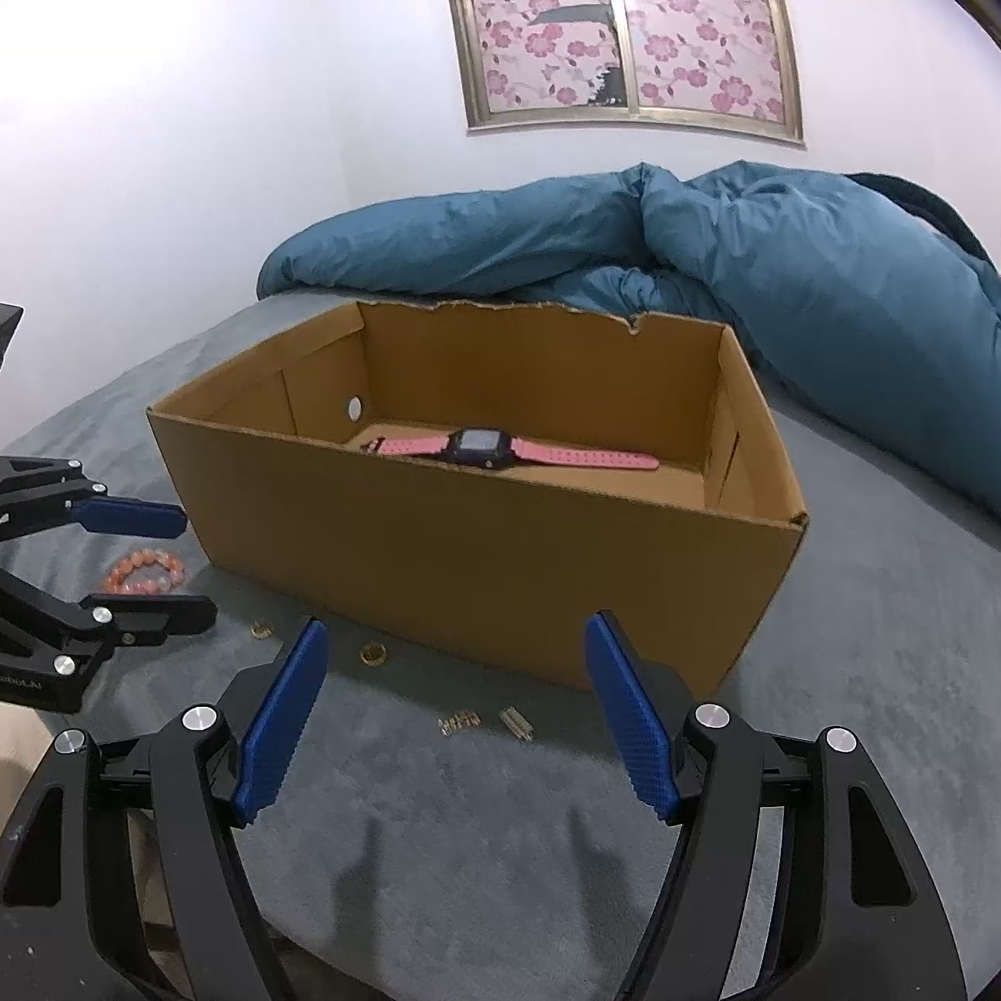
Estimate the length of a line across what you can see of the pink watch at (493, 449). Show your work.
Real size ~ 19.4 cm
Opposite edges: (404, 438), (645, 469)
Size in the image = sqrt((645 - 404)**2 + (469 - 438)**2) = 243 px
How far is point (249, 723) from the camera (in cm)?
7.3
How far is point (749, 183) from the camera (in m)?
0.492
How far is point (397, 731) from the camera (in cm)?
18.5
